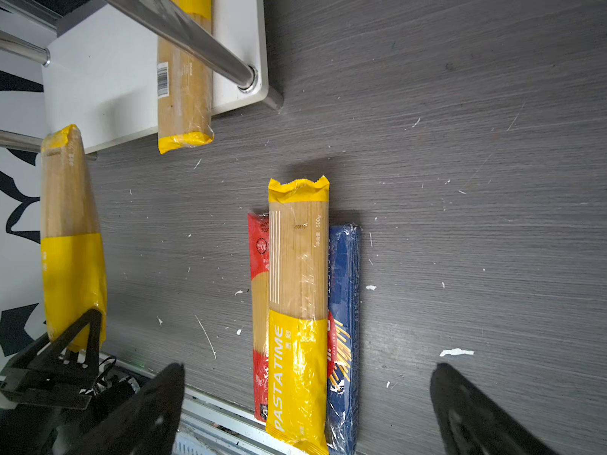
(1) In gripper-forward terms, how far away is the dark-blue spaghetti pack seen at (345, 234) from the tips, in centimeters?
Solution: 21.0 centimeters or so.
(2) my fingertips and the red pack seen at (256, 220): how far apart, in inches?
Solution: Looks like 11.7 inches.
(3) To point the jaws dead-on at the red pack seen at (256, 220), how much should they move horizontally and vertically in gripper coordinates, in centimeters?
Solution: The sideways and vertical offset from the gripper's axis to the red pack seen at (256, 220) is 8.8 centimeters to the left and 6.8 centimeters down.
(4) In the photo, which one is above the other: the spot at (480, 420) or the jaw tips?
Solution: In the photo, the jaw tips are above the spot at (480, 420).
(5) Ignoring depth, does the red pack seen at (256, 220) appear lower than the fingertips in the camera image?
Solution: No.
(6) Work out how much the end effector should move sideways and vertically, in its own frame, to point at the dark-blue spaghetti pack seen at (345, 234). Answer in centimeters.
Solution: It's 3.3 centimeters to the right and 5.5 centimeters down.
